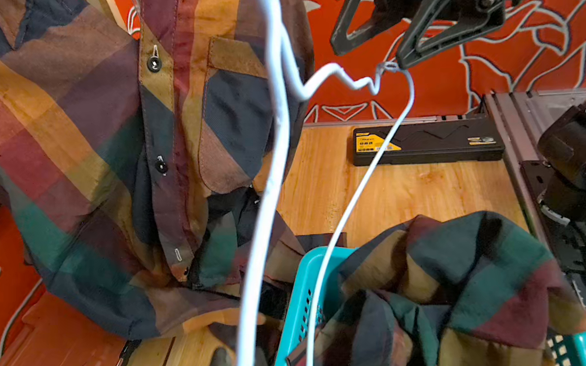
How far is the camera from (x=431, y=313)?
0.338 m

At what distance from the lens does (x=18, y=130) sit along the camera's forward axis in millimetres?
254

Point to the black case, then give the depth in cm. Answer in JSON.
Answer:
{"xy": [428, 144], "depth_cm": 66.2}

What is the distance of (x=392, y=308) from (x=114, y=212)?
0.315m

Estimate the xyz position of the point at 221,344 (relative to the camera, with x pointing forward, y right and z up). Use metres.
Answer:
(0.461, -0.105, -0.216)

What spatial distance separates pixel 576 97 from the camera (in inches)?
28.19

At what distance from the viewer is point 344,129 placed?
0.770 meters

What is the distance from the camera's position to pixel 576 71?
2.350 ft

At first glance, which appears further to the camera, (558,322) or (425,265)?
(425,265)

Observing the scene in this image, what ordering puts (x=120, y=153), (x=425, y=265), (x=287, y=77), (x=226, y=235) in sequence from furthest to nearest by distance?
(x=226, y=235)
(x=425, y=265)
(x=120, y=153)
(x=287, y=77)

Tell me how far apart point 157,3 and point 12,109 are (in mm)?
156

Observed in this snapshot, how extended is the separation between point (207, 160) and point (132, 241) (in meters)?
0.162

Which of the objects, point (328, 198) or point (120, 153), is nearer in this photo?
point (120, 153)

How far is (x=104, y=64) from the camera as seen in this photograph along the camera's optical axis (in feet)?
0.847

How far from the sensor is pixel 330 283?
1.413 ft

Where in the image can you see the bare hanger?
[280, 119]

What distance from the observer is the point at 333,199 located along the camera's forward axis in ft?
2.058

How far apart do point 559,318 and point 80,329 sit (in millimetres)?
551

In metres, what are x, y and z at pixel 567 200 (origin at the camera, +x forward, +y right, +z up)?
(0.498, 0.356, -0.022)
